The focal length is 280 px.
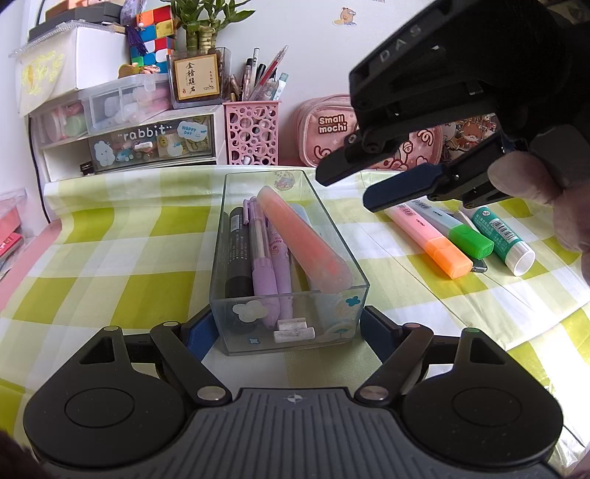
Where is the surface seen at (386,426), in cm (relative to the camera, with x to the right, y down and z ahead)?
(2.0, 3.8, 4.8)

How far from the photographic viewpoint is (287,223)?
0.18 m

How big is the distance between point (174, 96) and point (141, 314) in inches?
11.04

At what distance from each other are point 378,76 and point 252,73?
0.32 m

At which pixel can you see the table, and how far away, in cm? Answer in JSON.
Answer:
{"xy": [111, 240], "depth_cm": 22.7}

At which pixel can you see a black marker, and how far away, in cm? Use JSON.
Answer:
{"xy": [233, 250], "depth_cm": 18.7}

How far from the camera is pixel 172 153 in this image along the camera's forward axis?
254mm

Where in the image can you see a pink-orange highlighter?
(306, 240)

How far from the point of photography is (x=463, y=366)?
0.207 feet

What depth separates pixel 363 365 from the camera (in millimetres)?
137

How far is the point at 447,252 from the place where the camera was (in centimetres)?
19.9

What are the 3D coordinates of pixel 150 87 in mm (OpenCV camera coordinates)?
(-154, -173, 230)

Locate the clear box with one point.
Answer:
(287, 323)

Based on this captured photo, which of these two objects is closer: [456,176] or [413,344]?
[413,344]

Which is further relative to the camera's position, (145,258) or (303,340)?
(145,258)

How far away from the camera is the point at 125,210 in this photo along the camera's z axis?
25.7 centimetres

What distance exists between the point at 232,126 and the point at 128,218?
17.8 centimetres

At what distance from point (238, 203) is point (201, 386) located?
0.756 feet

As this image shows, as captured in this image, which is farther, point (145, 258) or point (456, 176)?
point (145, 258)

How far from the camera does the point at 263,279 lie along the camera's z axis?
16.0 centimetres

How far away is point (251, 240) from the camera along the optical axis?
19.6 centimetres
